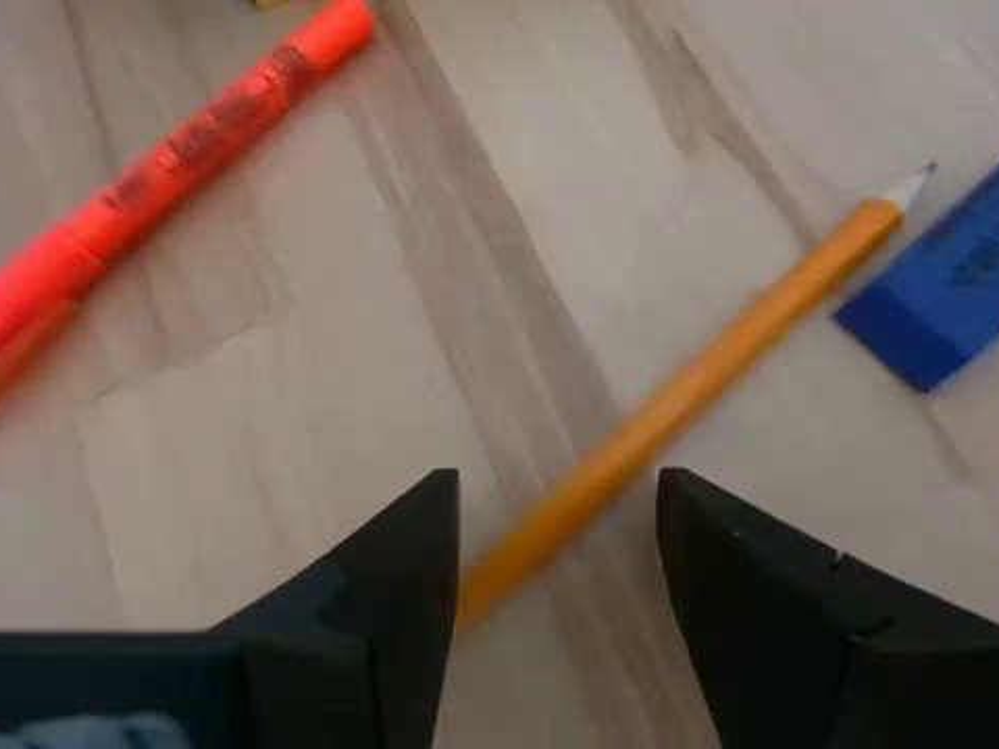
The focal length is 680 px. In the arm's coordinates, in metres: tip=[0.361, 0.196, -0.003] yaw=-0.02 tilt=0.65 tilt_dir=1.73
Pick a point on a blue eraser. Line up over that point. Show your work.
Blue eraser: pixel (989, 254)
Spot straight below the gripper: (556, 493)
Error right in the image ≈ 0.073 m
Error up in the image ≈ 0.038 m
Image right, in the arm's axes = (cos(yaw), sin(yaw)) = (cos(-0.02), sin(-0.02)) = (1.000, -0.020)
Image up, in the arm's axes = (-sin(yaw), cos(yaw)) = (0.020, 1.000)
Move = error right × image right + error up × image up = 0.073 × (1.000, -0.020) + 0.038 × (0.020, 1.000) = (0.074, 0.037) m
Goal = tip + move = (0.361, 0.196) + (0.074, 0.037) = (0.435, 0.233) m
Distance to move = √(0.074² + 0.037²) = 0.083 m
Already lined up (within 0.02 m)? 0.083 ≥ 0.02, so no
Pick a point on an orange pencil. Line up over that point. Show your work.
Orange pencil: pixel (698, 375)
Spot straight below the gripper: (556, 493)
Error right in the image ≈ 0.025 m
Error up in the image ≈ 0.019 m
Image right, in the arm's axes = (cos(yaw), sin(yaw)) = (cos(-0.02), sin(-0.02)) = (1.000, -0.020)
Image up, in the arm's axes = (-sin(yaw), cos(yaw)) = (0.020, 1.000)
Move = error right × image right + error up × image up = 0.025 × (1.000, -0.020) + 0.019 × (0.020, 1.000) = (0.025, 0.018) m
Goal = tip + move = (0.361, 0.196) + (0.025, 0.018) = (0.386, 0.214) m
Distance to move = √(0.025² + 0.018²) = 0.031 m
Already lined up (within 0.02 m)? 0.031 ≥ 0.02, so no
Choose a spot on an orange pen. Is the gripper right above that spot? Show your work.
Orange pen: pixel (96, 209)
Spot straight below the gripper: (556, 493)
Error right in the image ≈ -0.087 m
Error up in the image ≈ 0.054 m
Image right, in the arm's axes = (cos(yaw), sin(yaw)) = (cos(-0.02), sin(-0.02)) = (1.000, -0.020)
Image up, in the arm's axes = (-sin(yaw), cos(yaw)) = (0.020, 1.000)
Move = error right × image right + error up × image up = -0.087 × (1.000, -0.020) + 0.054 × (0.020, 1.000) = (-0.086, 0.056) m
Goal = tip + move = (0.361, 0.196) + (-0.086, 0.056) = (0.275, 0.252) m
Distance to move = √((-0.086)² + 0.056²) = 0.103 m
Lined up (within 0.02 m)? 0.103 ≥ 0.02, so no
